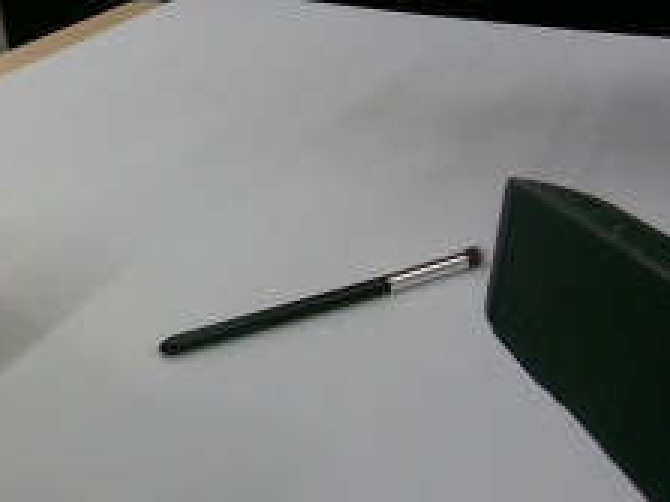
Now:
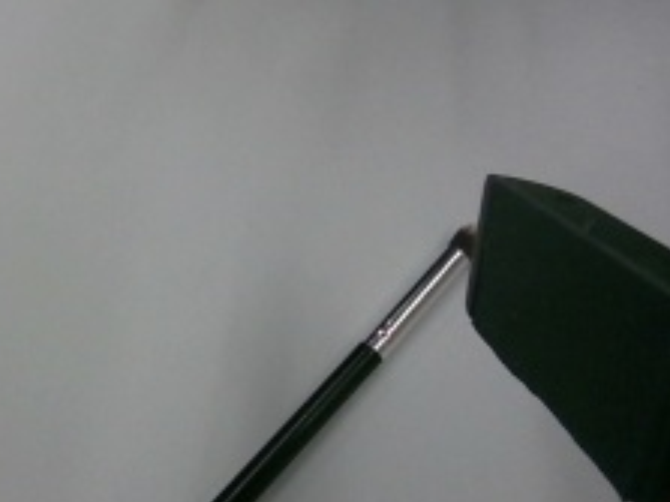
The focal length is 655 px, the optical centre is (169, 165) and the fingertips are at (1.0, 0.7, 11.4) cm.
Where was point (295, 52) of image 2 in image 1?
[410, 156]
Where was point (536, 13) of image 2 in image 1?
[592, 169]
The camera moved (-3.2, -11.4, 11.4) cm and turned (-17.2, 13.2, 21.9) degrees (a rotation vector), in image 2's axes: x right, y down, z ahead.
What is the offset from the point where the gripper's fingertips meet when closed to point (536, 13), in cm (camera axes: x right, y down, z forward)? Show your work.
In image 1: (592, 169)
Lens distortion: small
Without the rotation = (592, 169) rotated by (17.2, -13.2, -21.9) degrees = (364, -147)
Parallax in x = 364 - 536 = -172 px
Pixels from centre = 364 - 169 = 195 px
Depth = (focal length × move right - pixels from centre × move ahead) / parallax = (655 × (-3.2) - 195 × 11.4) / (-172) = (-2096 - 2223) / (-172) = -4319 / (-172) = 25.1 cm
Right of the camera ≈ 14.2 cm
Down from the camera ≈ -5.9 cm
Offset = (right, down, depth) - fingertips = (14.2, -5.9, 25.1) - (1.0, 0.7, 11.4) = (13.2, -6.6, 13.7) cm
Between the fingers? no
